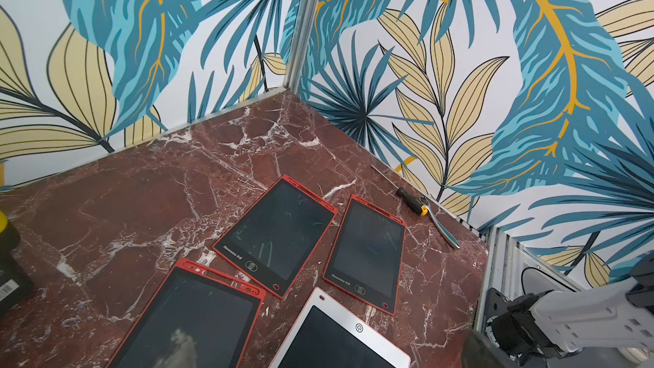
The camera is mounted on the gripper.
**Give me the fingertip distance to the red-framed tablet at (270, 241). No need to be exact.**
The fingertips are 41 centimetres from the red-framed tablet at (270, 241).

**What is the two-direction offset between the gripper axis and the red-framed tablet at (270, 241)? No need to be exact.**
The sideways and vertical offset from the gripper's axis to the red-framed tablet at (270, 241) is 10 centimetres left and 21 centimetres down.

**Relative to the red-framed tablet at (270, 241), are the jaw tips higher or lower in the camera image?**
The jaw tips are lower in the camera image.

